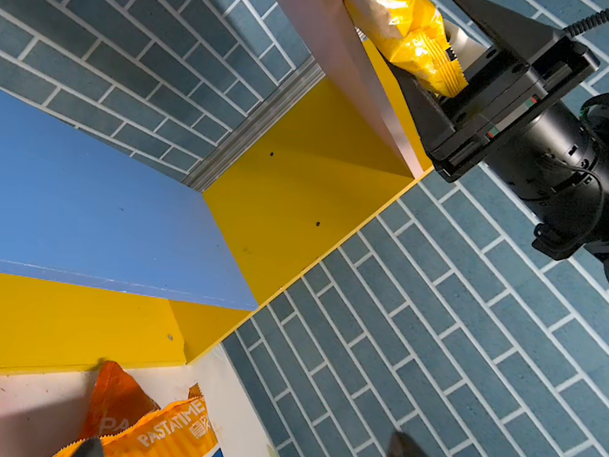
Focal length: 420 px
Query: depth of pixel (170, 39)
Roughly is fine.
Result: roughly 56 centimeters
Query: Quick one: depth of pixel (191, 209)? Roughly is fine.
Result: roughly 58 centimeters
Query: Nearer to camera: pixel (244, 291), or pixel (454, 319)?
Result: pixel (244, 291)
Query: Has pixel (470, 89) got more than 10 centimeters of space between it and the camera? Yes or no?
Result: yes
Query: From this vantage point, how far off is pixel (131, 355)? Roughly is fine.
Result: roughly 50 centimeters
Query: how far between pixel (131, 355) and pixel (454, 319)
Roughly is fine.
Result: roughly 47 centimeters
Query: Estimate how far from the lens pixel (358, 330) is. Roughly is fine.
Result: roughly 72 centimeters
